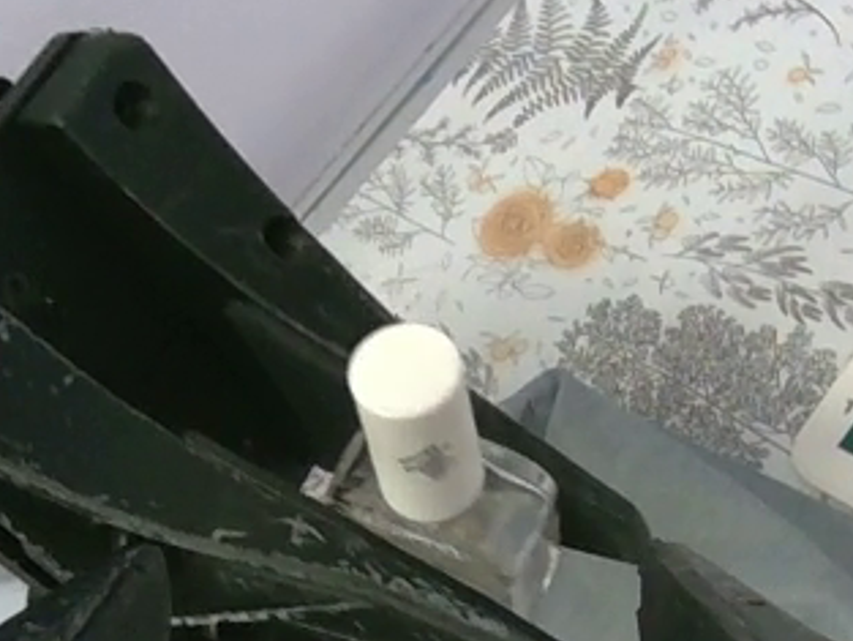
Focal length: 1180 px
Prompt: Measuring distance in pixels from the image's bottom edge, which of the bottle at (431,484) or the white cap at (407,372) is farther?
Response: The white cap

Prompt: Picture a shutter sliding up over the image from the bottom. Which gets covered first: the white cap at (407,372) or the bottle at (431,484)?
Response: The bottle

